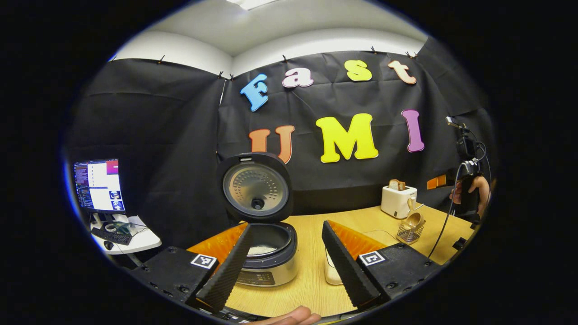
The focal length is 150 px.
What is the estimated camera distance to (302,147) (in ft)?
2.65

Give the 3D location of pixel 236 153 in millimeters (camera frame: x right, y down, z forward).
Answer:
(-338, -80, 902)

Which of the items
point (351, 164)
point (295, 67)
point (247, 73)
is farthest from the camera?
point (247, 73)

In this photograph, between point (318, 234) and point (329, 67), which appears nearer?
point (318, 234)

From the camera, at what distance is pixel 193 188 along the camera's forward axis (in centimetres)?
77.9

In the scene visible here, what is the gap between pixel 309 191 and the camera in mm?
791

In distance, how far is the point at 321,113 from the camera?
76.2 cm

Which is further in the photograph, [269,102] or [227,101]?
[227,101]

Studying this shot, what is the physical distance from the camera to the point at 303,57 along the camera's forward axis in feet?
2.59

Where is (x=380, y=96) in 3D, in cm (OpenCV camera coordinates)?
(54.3, -44.7, 62.4)

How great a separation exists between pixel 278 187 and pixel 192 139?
799 millimetres

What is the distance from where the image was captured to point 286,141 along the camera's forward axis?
83.2 cm

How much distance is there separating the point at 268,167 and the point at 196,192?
0.74 meters

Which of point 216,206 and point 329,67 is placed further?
point 216,206

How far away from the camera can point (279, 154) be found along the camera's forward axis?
847 millimetres

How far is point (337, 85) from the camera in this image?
72.1 cm

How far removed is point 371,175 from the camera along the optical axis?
68.3 centimetres

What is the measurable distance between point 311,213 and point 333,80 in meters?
0.95

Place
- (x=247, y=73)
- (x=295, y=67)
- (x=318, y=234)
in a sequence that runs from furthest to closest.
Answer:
(x=247, y=73) → (x=295, y=67) → (x=318, y=234)

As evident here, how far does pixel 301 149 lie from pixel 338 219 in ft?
1.56

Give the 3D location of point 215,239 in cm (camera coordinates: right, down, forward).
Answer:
(-6.3, 7.4, 9.7)

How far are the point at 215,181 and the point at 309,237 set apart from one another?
745 millimetres

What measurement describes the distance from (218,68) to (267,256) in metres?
1.79
